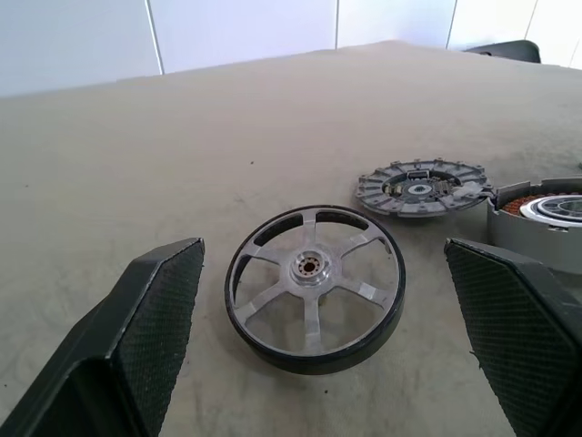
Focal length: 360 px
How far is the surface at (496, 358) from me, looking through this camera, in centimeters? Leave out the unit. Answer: 7.7
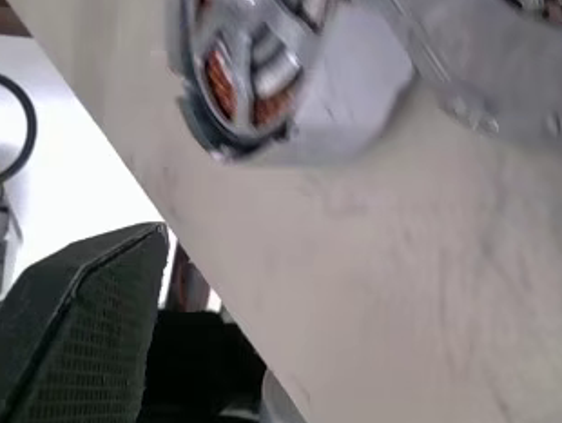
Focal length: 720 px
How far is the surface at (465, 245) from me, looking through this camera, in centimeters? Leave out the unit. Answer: 16.5
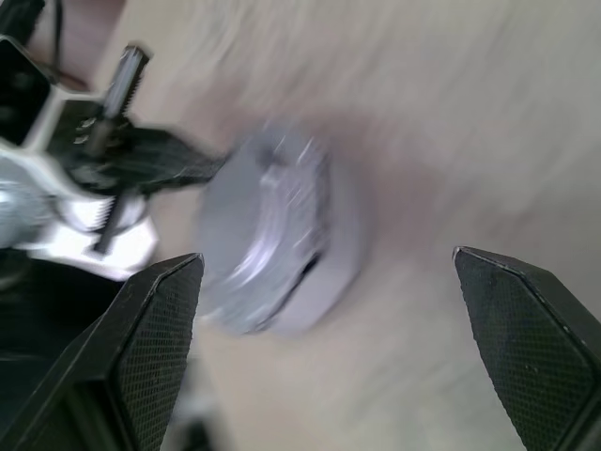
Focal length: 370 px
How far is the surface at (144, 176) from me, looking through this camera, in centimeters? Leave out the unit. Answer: 19.2
